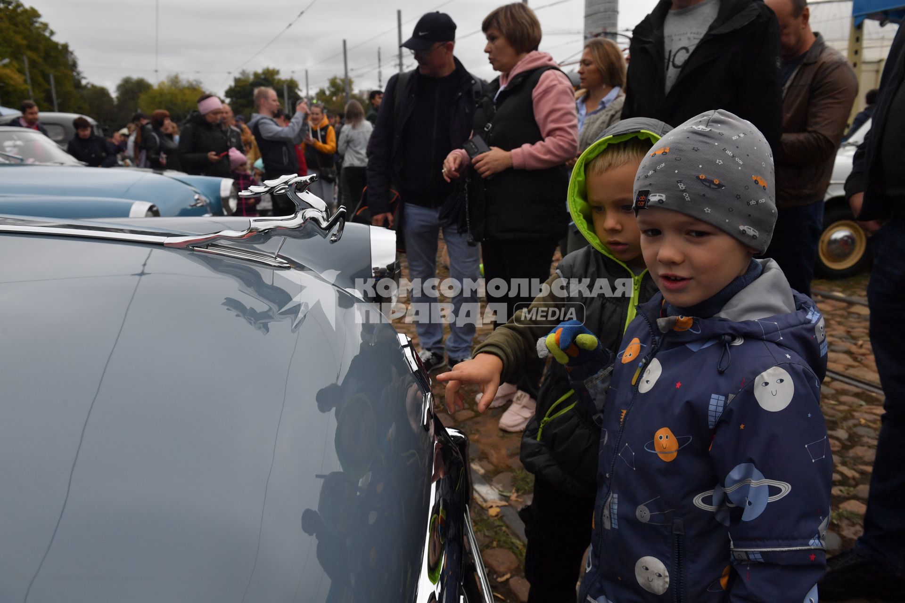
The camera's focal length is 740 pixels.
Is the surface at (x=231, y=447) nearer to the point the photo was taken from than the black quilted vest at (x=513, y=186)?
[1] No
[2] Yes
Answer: 2
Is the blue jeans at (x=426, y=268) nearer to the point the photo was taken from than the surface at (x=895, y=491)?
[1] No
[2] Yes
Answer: 1
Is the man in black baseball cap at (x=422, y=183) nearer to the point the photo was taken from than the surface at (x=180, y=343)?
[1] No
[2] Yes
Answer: 1
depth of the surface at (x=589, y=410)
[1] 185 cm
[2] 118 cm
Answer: 1
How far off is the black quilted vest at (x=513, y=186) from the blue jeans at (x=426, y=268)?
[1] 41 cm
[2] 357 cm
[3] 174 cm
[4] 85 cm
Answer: 4
